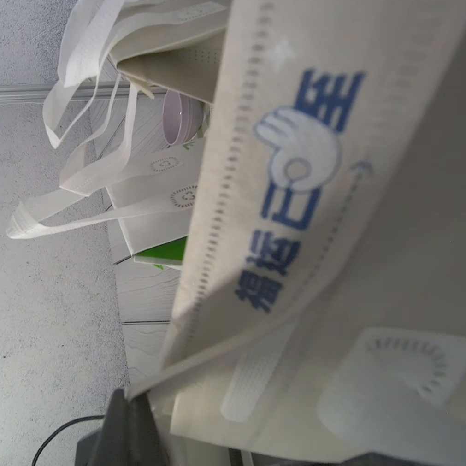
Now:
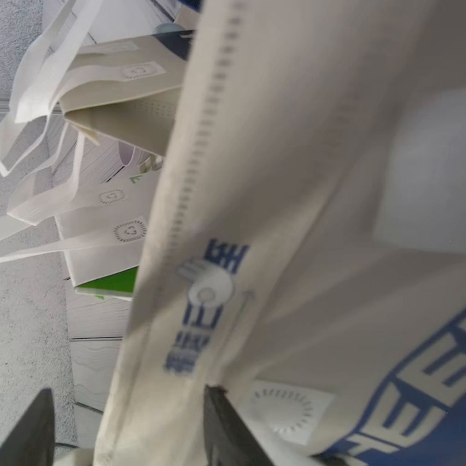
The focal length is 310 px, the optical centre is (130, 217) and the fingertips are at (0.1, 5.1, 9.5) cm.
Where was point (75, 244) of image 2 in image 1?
[130, 212]
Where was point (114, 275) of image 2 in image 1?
[172, 242]
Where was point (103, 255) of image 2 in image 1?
[160, 221]
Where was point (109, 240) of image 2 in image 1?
[166, 206]
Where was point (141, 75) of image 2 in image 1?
[197, 16]
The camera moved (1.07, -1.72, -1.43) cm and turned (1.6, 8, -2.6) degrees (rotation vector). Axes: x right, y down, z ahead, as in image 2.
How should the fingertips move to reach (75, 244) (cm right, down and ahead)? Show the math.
In image 1: (130, 212)
Lens distortion: small, but non-square pixels can throw off triangulation
Estimated depth ≈ 23.6 cm
Right of the camera ≈ -4.2 cm
Down from the camera ≈ 1.9 cm
From the fingertips = (right, down, depth) - fingertips = (-4.2, 1.9, 23.6) - (0.1, 5.1, 9.5) = (-4.3, -3.2, 14.1) cm
Between the fingers? no
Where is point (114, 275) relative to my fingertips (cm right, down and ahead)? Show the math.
In image 1: (172, 242)
Lens distortion: small, but non-square pixels can throw off triangulation
Estimated depth ≈ 23.4 cm
Right of the camera ≈ -1.2 cm
Down from the camera ≈ 4.1 cm
From the fingertips = (right, down, depth) - fingertips = (-1.2, 4.1, 23.4) - (0.1, 5.1, 9.5) = (-1.3, -1.0, 13.9) cm
Between the fingers? no
